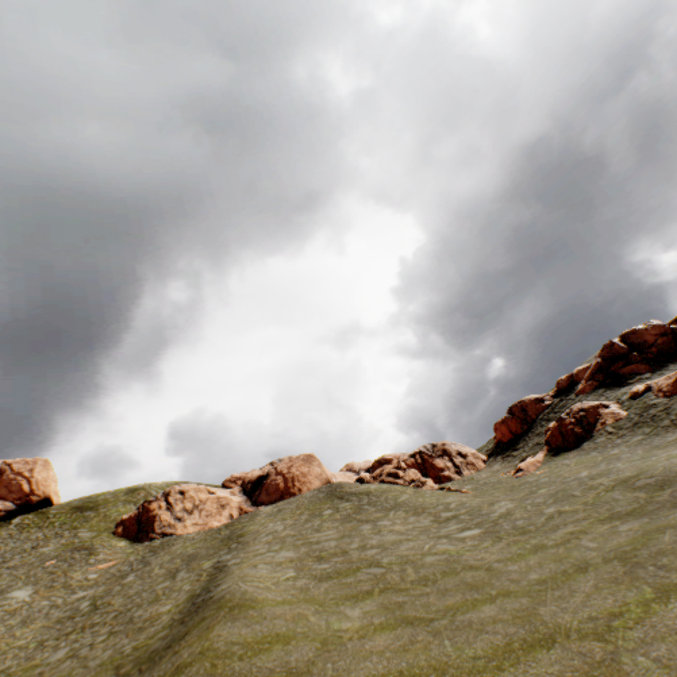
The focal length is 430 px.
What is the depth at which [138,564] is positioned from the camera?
34032 mm

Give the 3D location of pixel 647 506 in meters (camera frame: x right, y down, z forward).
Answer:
(11.87, 6.50, 15.67)

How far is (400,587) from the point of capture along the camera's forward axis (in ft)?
49.8

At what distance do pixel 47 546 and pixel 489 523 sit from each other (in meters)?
48.4

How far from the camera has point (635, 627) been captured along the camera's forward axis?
28.9ft

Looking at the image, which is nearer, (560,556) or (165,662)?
(165,662)

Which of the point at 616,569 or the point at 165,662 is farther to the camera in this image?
the point at 165,662

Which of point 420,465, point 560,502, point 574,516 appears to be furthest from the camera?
point 420,465

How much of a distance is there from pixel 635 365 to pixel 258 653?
39783 millimetres

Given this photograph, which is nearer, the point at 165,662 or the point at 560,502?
the point at 165,662

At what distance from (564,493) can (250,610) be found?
1690cm

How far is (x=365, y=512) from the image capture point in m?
29.6

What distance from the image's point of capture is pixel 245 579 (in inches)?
712

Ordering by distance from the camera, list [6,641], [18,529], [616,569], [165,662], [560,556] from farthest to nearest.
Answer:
[18,529]
[6,641]
[560,556]
[165,662]
[616,569]

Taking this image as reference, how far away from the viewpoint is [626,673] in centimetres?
747

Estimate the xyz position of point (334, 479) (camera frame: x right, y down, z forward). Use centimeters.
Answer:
(-60, 2509, 7398)

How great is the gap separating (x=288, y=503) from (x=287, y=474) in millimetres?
6765

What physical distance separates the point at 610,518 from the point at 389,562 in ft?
30.1

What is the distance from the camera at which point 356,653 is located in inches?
420

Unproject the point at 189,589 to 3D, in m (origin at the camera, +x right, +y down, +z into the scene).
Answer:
(-7.96, 13.64, 22.46)

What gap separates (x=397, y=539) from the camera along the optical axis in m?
22.0

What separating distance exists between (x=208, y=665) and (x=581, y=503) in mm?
17141

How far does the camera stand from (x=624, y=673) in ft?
24.5
